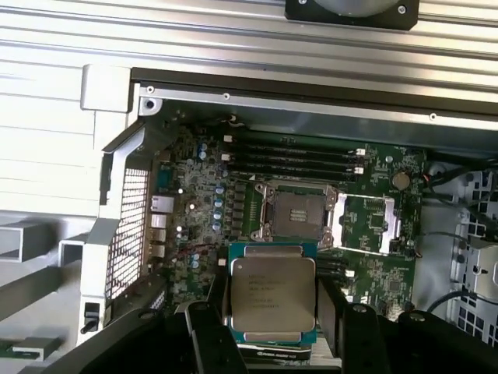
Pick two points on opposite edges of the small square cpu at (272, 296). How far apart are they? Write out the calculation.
Actual size: about 5.0 cm
Edge pixels: (272, 243), (272, 341)
Size in the image = 341 - 243 = 98 px
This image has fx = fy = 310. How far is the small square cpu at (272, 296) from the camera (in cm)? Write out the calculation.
Distance = focal length * actual size / size in the image = 310 * 5.0 / 98 = 15.8 cm
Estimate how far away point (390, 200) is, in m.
0.321
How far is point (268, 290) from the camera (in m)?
0.156
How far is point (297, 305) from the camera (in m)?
0.155
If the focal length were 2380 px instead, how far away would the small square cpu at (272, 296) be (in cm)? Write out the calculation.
Distance = focal length * actual size / size in the image = 2380 * 5.0 / 98 = 121.4 cm
